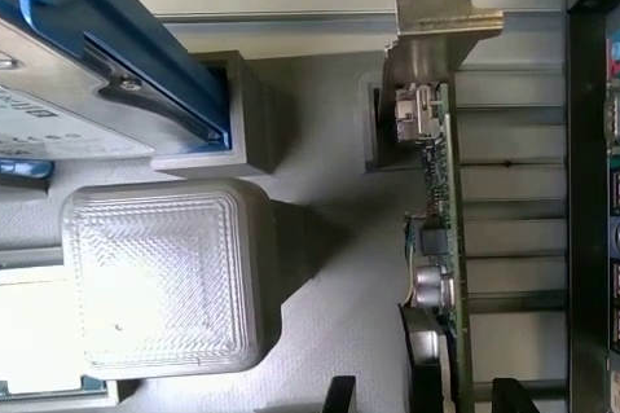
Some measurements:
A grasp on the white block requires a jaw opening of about 2.9 centimeters.
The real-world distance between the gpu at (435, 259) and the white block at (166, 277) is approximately 8.4 centimeters.
